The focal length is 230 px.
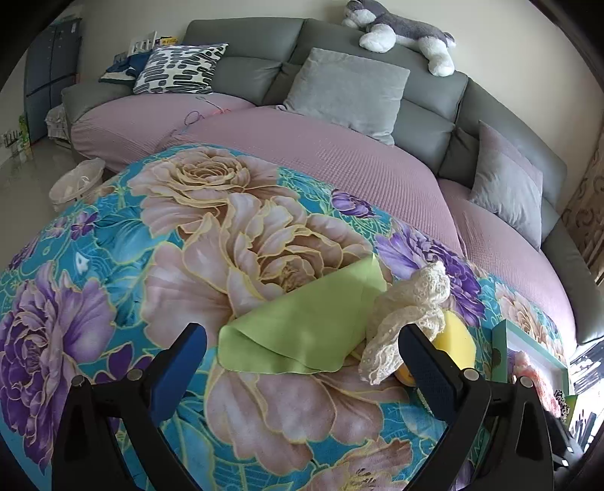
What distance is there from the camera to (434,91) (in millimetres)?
648

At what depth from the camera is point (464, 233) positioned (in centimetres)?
47.5

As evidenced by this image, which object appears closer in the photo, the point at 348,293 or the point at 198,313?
the point at 198,313

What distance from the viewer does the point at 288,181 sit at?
34.0cm

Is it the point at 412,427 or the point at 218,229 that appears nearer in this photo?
the point at 412,427

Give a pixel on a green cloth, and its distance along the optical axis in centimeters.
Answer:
[302, 332], 18.5 centimeters

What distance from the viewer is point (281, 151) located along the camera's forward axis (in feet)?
1.401

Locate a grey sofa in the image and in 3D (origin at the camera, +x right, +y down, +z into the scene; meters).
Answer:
(377, 150), at (0.211, -0.302, 0.567)

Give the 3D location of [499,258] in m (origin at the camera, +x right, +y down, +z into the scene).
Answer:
(0.477, -0.005, 0.408)

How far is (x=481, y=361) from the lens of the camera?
206mm

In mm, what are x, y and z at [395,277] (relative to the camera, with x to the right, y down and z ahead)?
(114, 20, 264)

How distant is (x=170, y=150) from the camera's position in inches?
13.50

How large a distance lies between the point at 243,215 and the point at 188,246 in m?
0.076

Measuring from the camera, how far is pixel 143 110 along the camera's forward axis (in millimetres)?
531

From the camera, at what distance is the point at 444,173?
2.519 feet

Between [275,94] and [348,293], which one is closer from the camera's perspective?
[348,293]

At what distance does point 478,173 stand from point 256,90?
3.124ft

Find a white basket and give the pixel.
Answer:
(76, 183)

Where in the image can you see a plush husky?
(404, 30)

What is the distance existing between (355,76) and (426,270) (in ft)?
2.617

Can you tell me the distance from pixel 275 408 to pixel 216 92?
1165 millimetres
